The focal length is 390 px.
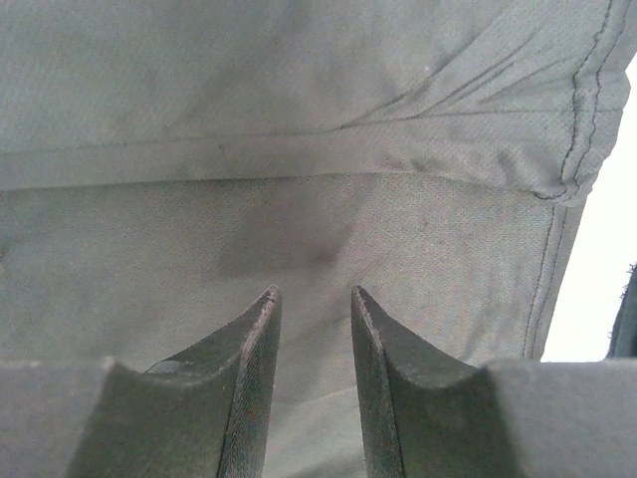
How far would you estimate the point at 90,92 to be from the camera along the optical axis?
0.439 ft

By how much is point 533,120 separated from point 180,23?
137 mm

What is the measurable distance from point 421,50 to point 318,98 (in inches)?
1.60

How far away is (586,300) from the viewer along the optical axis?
19.9 centimetres

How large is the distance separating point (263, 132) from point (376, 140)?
4.4cm

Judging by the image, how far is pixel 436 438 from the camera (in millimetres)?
49

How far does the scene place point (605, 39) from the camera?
14.5 cm

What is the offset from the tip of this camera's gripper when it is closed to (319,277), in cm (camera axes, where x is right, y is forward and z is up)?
(0.2, 2.6, 0.4)

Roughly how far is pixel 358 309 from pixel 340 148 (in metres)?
0.065

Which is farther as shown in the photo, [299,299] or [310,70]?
[299,299]

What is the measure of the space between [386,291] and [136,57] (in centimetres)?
13.6

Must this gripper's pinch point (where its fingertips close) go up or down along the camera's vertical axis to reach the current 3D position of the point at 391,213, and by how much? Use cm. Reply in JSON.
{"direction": "up", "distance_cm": 3.2}

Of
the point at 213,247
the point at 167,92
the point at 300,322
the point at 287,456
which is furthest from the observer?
the point at 287,456

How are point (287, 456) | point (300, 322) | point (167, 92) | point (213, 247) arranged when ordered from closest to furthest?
1. point (167, 92)
2. point (213, 247)
3. point (300, 322)
4. point (287, 456)

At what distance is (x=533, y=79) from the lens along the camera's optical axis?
0.149m

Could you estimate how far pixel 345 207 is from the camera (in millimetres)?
162

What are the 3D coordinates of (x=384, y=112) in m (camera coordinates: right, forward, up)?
(0.025, 0.148, 0.050)

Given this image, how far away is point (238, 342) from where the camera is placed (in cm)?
9.1

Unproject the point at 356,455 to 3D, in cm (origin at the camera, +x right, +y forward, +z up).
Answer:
(2.3, 23.1, -12.6)

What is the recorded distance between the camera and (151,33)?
128 millimetres

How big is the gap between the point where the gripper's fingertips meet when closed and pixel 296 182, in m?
0.044

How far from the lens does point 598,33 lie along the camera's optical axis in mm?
144

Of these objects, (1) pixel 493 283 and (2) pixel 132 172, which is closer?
(2) pixel 132 172

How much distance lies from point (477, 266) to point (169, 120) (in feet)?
0.477

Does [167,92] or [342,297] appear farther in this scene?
[342,297]

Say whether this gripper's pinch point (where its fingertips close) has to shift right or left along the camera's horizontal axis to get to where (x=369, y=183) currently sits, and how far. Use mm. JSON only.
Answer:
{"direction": "right", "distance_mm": 22}

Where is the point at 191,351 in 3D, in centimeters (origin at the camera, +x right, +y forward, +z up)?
(-2.8, 8.6, -2.4)
